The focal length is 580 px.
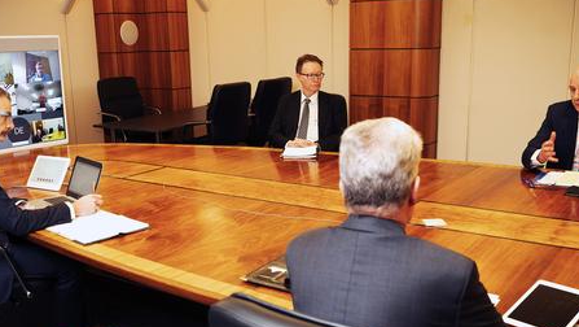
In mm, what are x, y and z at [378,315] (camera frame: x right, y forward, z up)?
(178, 1168, -303)

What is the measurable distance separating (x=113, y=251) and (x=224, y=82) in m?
5.40

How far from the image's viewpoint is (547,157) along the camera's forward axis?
2942mm

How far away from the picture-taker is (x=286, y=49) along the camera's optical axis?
6.76 metres

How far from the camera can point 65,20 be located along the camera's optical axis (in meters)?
6.73

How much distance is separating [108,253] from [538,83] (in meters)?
4.53

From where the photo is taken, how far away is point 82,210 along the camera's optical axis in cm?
249

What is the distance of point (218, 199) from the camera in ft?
9.03

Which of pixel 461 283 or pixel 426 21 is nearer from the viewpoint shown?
pixel 461 283

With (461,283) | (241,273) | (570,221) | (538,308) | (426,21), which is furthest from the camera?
(426,21)

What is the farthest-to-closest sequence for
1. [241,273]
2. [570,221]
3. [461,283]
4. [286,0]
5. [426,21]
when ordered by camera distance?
[286,0] → [426,21] → [570,221] → [241,273] → [461,283]

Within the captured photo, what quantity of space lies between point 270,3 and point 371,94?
6.11 ft

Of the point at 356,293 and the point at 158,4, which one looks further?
the point at 158,4

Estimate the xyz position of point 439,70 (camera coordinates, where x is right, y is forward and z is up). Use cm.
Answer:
(151, 584, 93)

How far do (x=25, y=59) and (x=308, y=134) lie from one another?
198 centimetres

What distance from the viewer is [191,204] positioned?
2.68 meters

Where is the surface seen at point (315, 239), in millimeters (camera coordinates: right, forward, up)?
(57, 1293, -168)

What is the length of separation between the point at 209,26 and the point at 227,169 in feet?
14.2

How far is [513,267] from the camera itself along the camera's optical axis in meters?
1.86

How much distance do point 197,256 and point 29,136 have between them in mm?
2090

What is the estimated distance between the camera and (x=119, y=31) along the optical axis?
6.98 m

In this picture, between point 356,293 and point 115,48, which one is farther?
point 115,48

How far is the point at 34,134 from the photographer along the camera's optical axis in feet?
11.8
